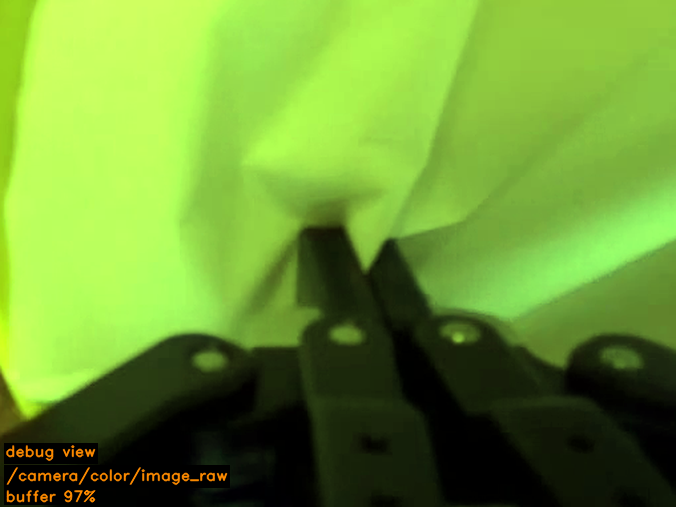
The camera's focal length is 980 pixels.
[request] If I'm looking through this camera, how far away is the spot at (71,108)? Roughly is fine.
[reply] approximately 15 cm
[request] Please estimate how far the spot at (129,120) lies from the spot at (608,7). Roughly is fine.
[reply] approximately 8 cm
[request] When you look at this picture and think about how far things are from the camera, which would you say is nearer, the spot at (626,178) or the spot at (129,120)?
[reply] the spot at (129,120)
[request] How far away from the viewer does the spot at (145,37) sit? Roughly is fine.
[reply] approximately 15 cm
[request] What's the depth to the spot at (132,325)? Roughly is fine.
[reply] approximately 15 cm
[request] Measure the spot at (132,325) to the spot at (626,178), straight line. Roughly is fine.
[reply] approximately 8 cm
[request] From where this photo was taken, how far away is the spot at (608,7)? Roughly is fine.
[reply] approximately 17 cm
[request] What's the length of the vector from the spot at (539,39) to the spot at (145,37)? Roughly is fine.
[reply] approximately 7 cm
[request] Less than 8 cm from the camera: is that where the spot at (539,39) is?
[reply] no
